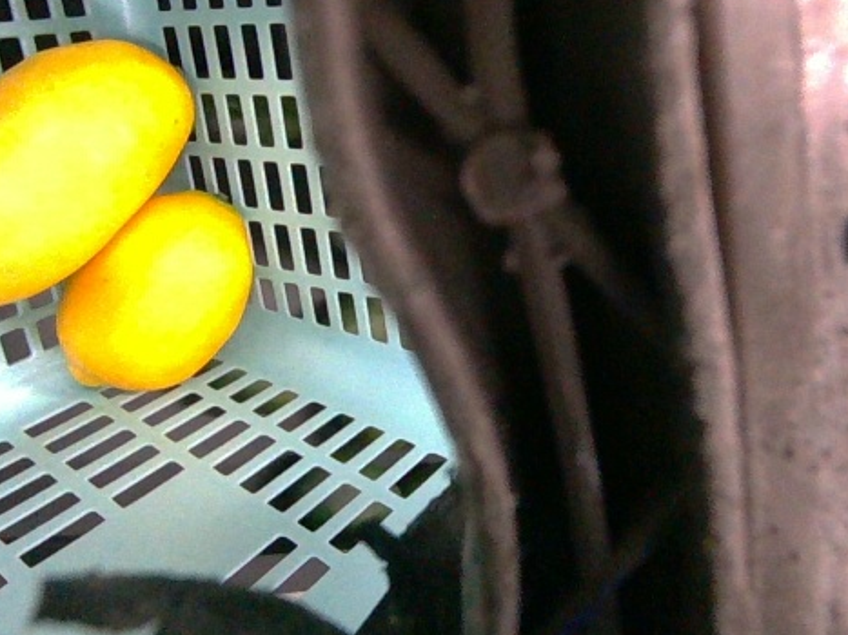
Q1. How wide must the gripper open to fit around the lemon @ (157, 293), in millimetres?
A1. 58 millimetres

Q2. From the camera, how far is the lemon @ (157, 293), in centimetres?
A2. 26.8 centimetres

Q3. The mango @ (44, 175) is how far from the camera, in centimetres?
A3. 22.8 centimetres

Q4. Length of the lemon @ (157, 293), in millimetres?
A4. 88 millimetres

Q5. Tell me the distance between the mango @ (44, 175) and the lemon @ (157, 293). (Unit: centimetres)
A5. 5.9 centimetres

